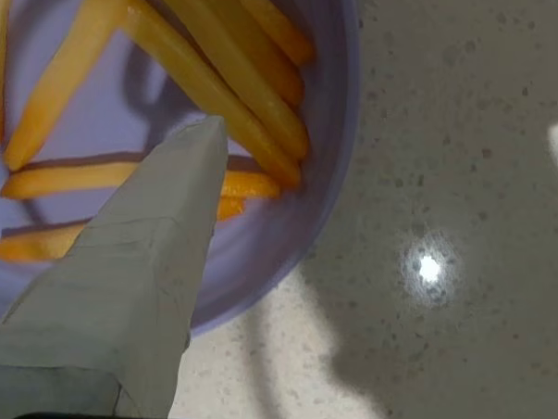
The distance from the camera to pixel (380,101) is 18.2 cm.
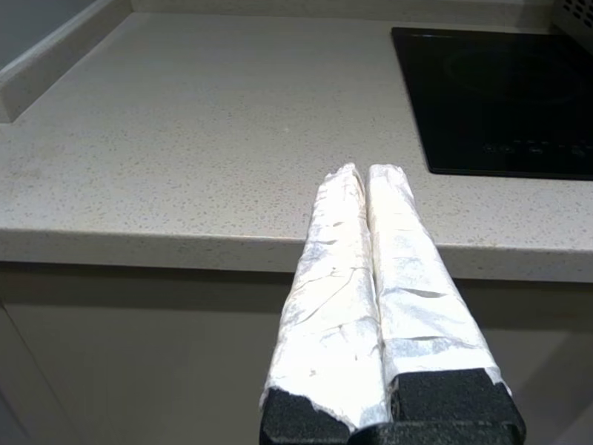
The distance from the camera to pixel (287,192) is 44.1 cm.
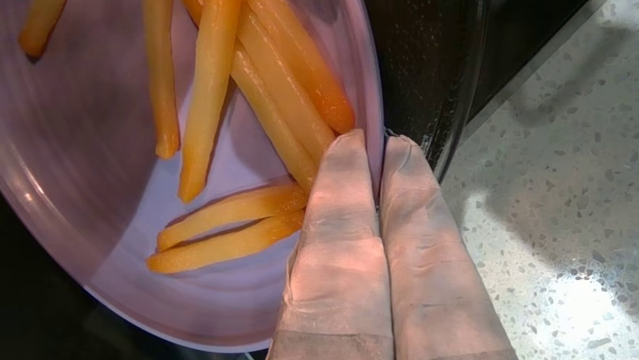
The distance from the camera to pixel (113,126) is 20.3 cm.
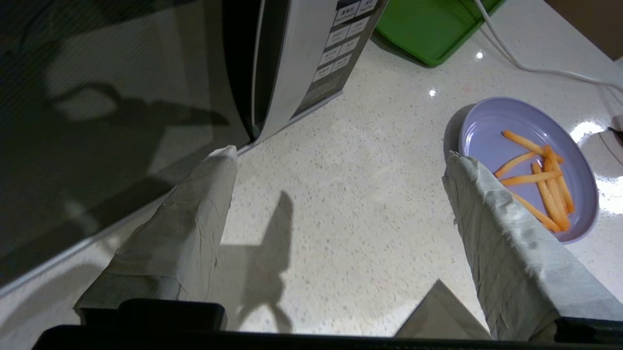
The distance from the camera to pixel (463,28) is 49.0 cm.
